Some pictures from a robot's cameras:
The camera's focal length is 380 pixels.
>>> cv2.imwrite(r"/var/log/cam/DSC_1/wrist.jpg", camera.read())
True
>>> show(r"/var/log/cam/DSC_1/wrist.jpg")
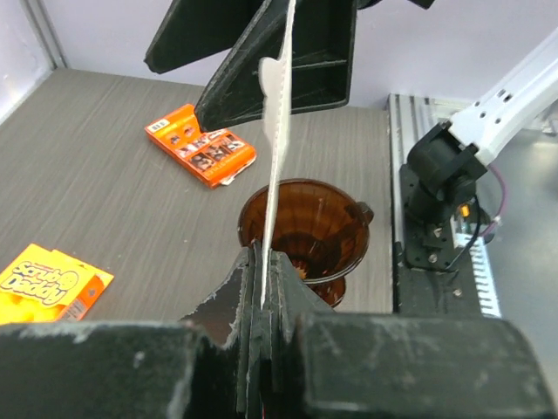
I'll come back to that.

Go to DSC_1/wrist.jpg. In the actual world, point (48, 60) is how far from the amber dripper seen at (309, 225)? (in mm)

I'd say 769 millimetres.

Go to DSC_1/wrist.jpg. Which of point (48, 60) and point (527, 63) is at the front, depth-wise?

It's point (527, 63).

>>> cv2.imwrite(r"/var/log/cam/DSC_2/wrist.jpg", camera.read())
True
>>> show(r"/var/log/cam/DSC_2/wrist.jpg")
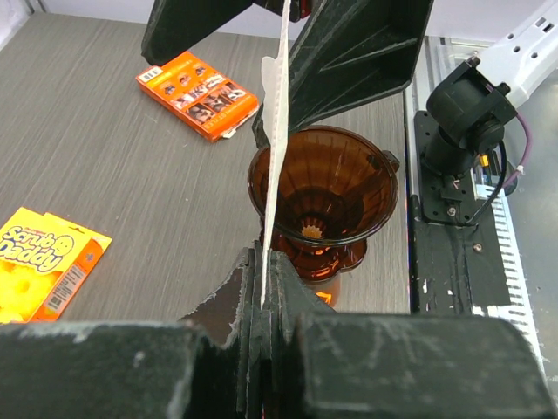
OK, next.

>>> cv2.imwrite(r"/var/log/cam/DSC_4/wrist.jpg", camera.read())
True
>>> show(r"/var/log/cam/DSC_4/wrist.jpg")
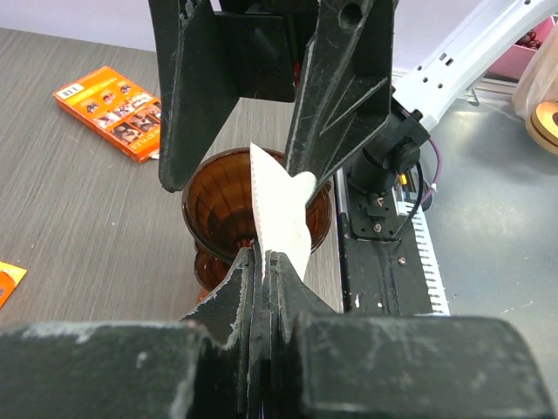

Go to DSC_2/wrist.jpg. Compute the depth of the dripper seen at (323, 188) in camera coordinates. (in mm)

Maybe 325 millimetres.

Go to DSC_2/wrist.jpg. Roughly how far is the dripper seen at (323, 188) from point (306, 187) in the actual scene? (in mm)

I get 15 millimetres.

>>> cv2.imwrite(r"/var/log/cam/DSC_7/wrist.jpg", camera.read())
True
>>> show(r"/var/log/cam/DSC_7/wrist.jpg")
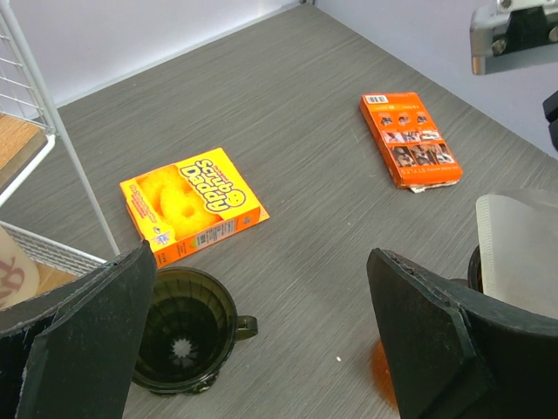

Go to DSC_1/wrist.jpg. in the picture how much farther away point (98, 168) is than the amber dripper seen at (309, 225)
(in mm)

257 millimetres, approximately.

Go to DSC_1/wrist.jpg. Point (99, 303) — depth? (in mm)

Around 471 millimetres.

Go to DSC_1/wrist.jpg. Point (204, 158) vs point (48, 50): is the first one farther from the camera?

No.

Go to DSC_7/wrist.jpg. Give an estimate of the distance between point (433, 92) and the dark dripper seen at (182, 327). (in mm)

589 millimetres

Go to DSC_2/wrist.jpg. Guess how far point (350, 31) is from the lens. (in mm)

Around 149 millimetres.

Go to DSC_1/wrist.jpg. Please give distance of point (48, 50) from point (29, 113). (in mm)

Approximately 185 millimetres.

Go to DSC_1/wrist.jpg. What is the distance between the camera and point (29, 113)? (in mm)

It's roughly 697 millimetres from the lens.

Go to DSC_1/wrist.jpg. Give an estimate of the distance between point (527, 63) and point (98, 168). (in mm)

619 millimetres

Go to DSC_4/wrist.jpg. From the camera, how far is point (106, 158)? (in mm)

The camera is 522 millimetres from point (106, 158).

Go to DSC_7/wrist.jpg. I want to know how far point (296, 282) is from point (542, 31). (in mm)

My estimate is 342 millimetres.

